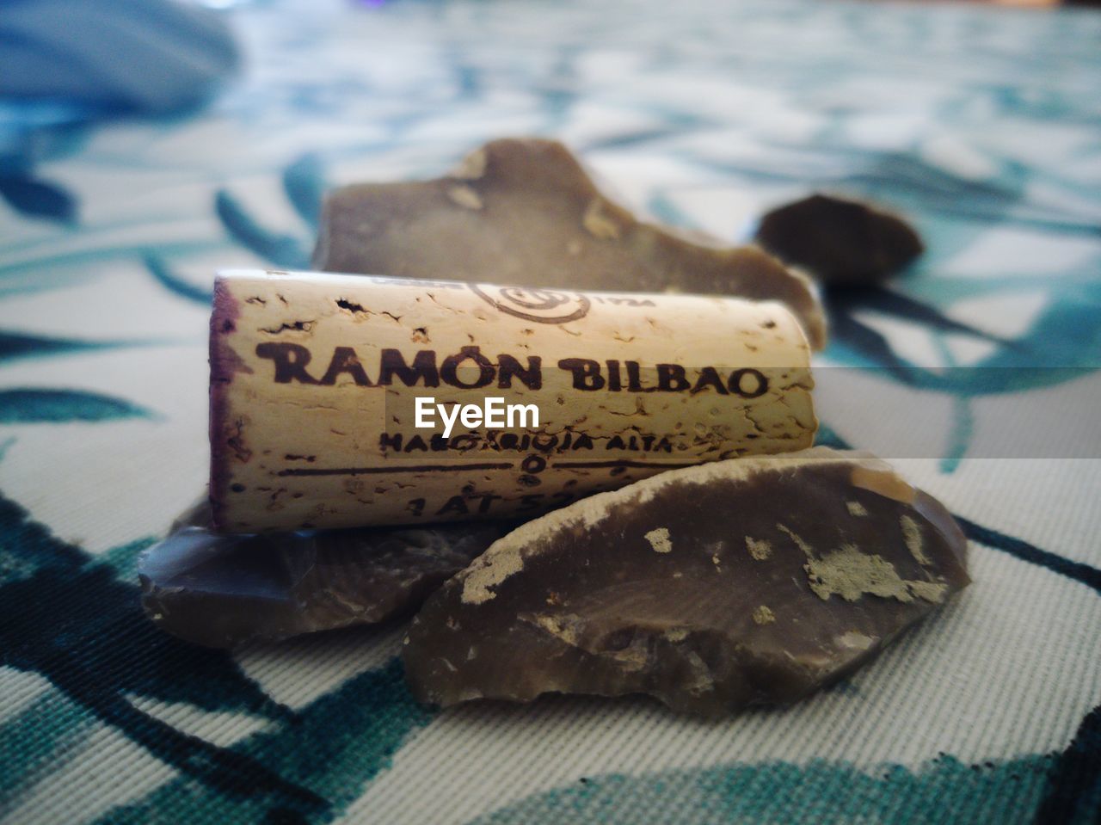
**I'm wondering how far the wine cork near <479, 395> is from pixel <904, 659>.
A) 0.037 m B) 0.020 m**
A

**Estimate how far from the lens the wine cork is.
A) 0.086 m B) 0.193 m C) 0.129 m D) 0.058 m**
A

**how far is pixel <925, 667> from pixel <675, 381> in real life
A) 0.003 m B) 0.007 m C) 0.014 m D) 0.028 m**
D

**Could you estimate how far pixel <904, 659> is from the camera?
A) 0.085 m B) 0.160 m**
A

**From where this photo was taken, how far away is pixel <782, 647>?
A) 0.177 m B) 0.017 m C) 0.037 m D) 0.081 m**
D

